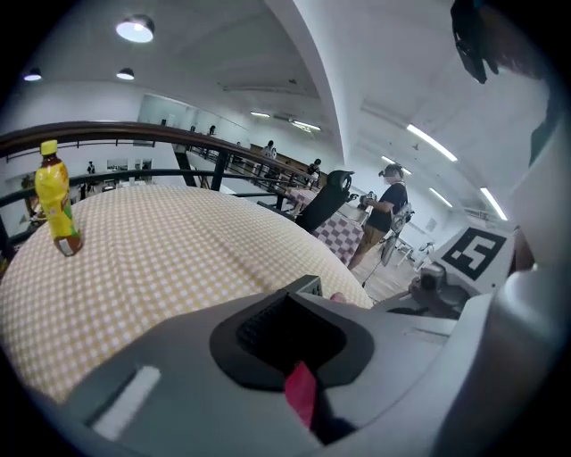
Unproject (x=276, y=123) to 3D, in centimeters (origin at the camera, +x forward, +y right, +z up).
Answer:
(646.7, -61.0, 578.2)

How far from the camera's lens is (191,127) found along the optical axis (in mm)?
5080

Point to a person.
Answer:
[385, 213]

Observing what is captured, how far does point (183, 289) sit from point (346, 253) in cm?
160.9

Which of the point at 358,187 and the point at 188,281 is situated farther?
the point at 358,187

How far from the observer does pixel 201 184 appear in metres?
5.055

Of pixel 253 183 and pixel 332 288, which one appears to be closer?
pixel 332 288

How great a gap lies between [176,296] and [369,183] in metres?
7.565

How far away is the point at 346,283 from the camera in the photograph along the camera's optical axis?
436mm

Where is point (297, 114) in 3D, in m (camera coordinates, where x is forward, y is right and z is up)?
(5.173, 0.486, 5.187)

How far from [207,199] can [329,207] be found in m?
0.768

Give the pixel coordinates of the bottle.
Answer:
[54, 201]

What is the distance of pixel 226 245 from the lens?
1.148ft

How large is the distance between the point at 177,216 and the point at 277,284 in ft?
1.212

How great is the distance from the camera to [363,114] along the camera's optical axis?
3.355 meters

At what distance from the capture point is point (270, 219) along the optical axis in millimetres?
615

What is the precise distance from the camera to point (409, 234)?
5371 millimetres

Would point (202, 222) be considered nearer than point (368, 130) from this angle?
Yes

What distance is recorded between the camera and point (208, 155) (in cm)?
518.6
